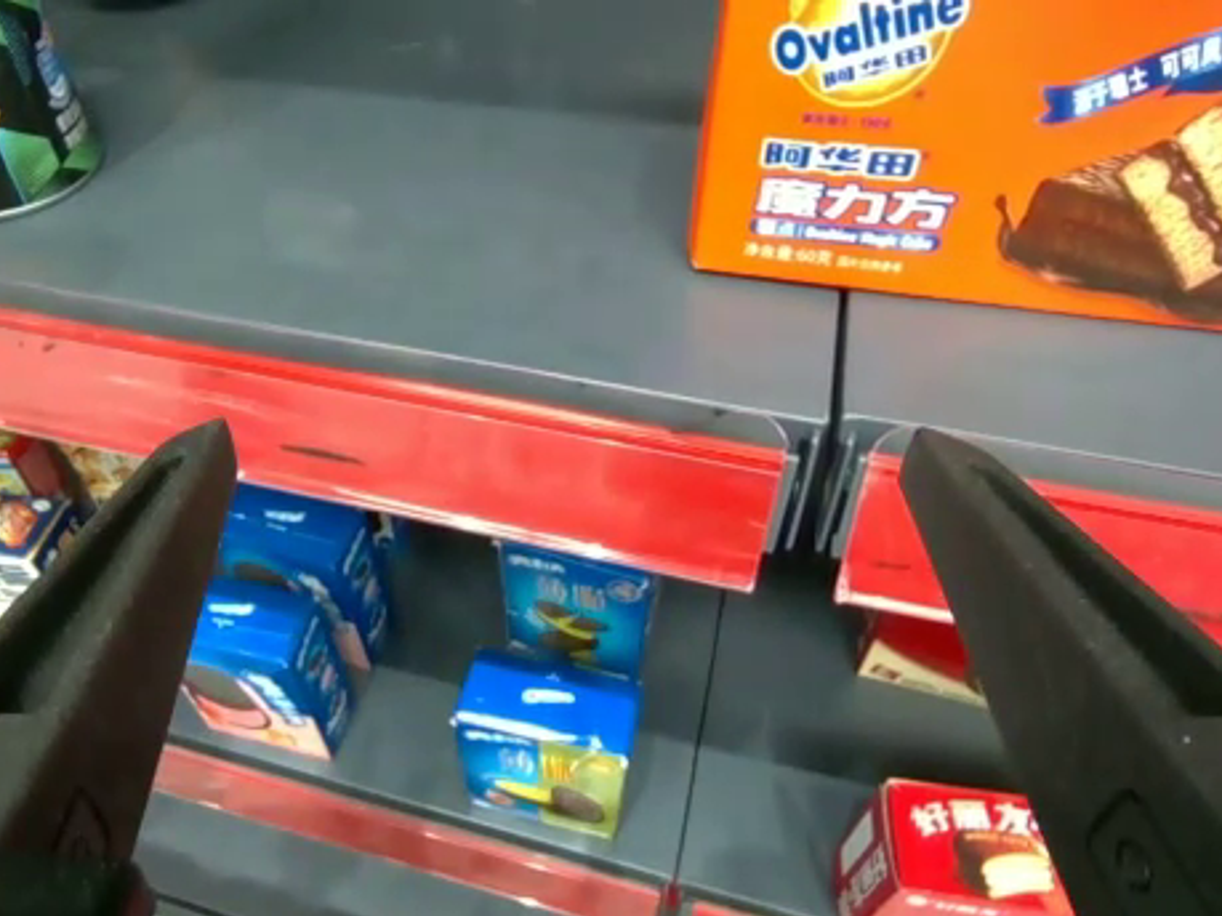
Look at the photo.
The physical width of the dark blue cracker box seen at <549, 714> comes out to ten centimetres.
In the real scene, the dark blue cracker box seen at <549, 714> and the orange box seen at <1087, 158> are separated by thirty-seven centimetres, point to point.
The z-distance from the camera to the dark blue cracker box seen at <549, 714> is forty-eight centimetres.
